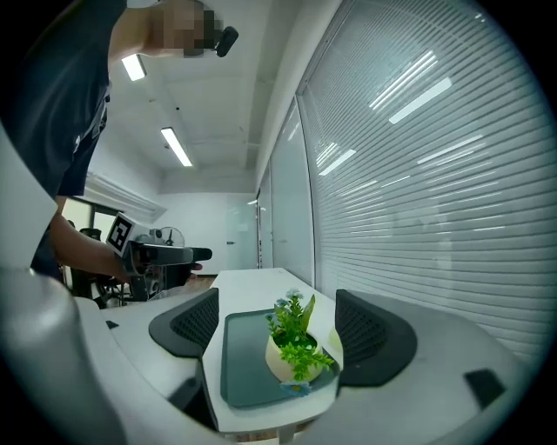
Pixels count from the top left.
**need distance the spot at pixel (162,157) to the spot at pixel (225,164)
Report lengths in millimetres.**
1788mm

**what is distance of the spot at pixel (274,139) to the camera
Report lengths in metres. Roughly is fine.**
1.50m

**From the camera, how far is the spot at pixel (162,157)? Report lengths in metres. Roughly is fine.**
2.58m

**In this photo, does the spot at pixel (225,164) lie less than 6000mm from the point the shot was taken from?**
yes

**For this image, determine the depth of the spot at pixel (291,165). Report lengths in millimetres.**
1086mm

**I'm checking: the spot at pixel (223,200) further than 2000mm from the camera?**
yes

